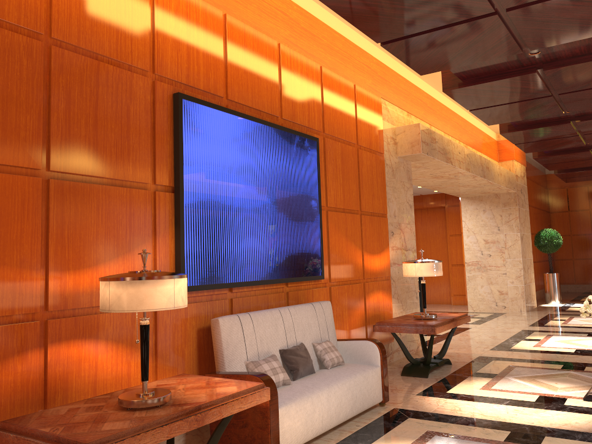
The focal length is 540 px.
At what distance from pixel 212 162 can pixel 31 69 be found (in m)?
1.50

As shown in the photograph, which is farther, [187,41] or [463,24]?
[463,24]

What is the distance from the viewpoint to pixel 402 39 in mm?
4879

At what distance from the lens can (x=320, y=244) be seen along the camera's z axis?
18.1ft

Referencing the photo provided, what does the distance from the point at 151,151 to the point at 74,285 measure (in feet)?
3.59

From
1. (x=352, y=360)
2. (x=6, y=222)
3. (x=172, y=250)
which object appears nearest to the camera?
(x=6, y=222)

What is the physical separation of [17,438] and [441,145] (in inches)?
276

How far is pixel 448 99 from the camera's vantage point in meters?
9.87

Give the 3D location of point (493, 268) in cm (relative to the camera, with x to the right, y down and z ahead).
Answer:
(463, 108, 1278)

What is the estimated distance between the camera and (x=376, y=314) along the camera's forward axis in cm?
659

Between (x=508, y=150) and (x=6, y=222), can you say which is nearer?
(x=6, y=222)

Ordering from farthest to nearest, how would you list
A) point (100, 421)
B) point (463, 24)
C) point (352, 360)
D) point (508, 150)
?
point (508, 150) > point (352, 360) > point (463, 24) > point (100, 421)

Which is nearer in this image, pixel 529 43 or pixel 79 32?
pixel 79 32

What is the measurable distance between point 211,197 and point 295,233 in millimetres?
1190

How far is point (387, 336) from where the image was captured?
6788 millimetres

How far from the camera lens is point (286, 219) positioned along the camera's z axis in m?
5.02

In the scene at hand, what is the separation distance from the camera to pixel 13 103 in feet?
9.71

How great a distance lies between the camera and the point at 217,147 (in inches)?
169

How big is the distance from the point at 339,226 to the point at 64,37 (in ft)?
11.5

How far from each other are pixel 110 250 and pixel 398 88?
5.55 metres

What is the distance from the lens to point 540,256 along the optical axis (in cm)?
1634

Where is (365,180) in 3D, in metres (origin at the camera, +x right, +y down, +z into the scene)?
(0.85, -0.50, 6.60)

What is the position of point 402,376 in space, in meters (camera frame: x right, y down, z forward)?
(1.19, 1.73, 6.15)
